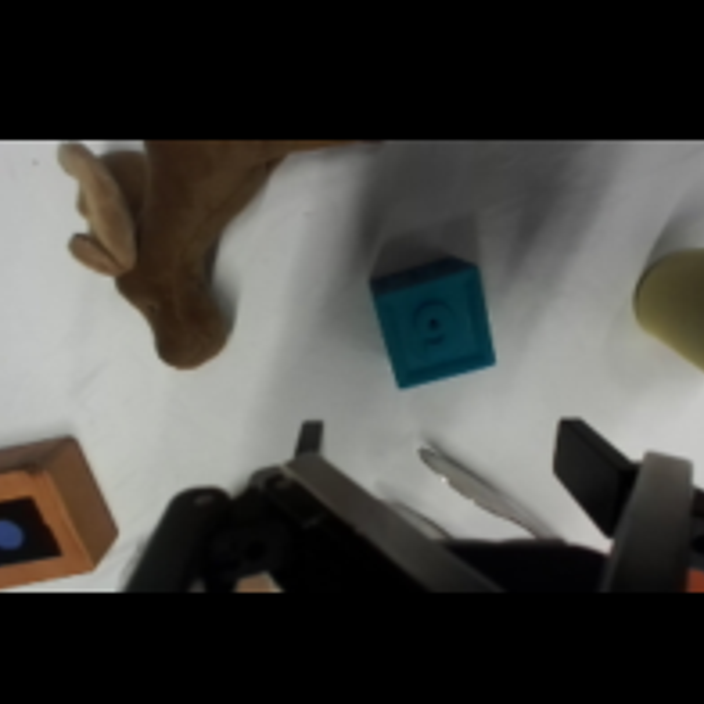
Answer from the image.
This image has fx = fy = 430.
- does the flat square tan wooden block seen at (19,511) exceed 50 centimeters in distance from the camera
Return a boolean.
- False
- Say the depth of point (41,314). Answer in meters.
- 0.280 meters
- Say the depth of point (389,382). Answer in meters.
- 0.294 meters
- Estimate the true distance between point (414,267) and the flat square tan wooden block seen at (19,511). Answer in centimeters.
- 29.7 centimeters
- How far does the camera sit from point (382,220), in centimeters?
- 26.7 centimeters
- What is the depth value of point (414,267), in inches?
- 10.7 inches
